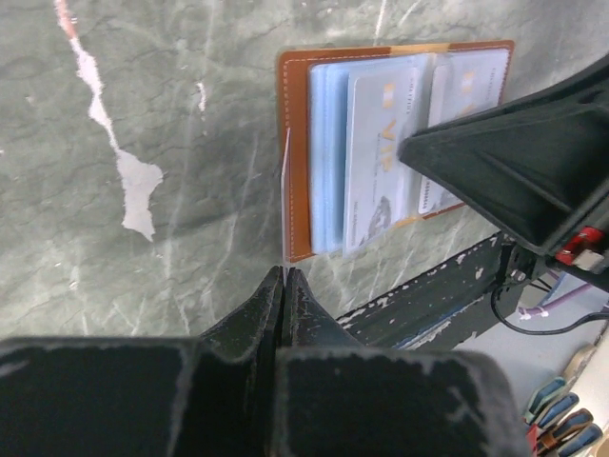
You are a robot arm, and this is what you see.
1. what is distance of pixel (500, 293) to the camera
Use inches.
Close to 13.7 inches.
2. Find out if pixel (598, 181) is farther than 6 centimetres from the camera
Yes
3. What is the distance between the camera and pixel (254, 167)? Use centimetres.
Estimated at 17.0 centimetres.
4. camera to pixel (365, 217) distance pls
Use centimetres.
Estimated at 20.2 centimetres.
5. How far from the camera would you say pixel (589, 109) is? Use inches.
The camera is 5.4 inches from pixel (589, 109).
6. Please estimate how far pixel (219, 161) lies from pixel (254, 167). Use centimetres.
Close to 1.7 centimetres.
